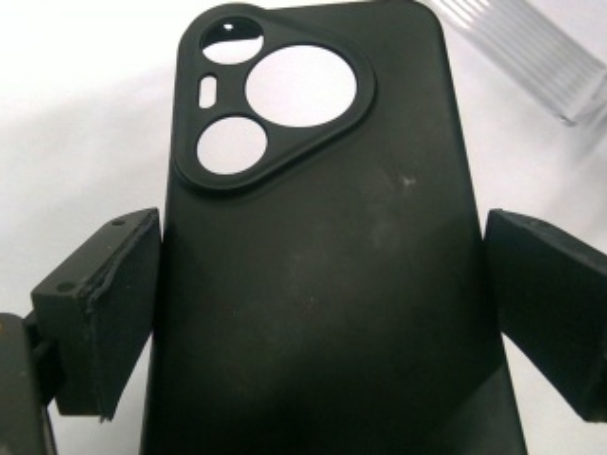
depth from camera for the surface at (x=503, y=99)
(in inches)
11.6 in
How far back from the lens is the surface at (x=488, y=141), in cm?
27.2 cm
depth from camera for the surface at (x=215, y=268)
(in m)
0.090 m
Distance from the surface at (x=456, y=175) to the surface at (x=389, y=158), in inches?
0.6 in
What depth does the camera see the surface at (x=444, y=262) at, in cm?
8.9 cm
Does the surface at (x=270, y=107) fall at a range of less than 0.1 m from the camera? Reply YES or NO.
NO
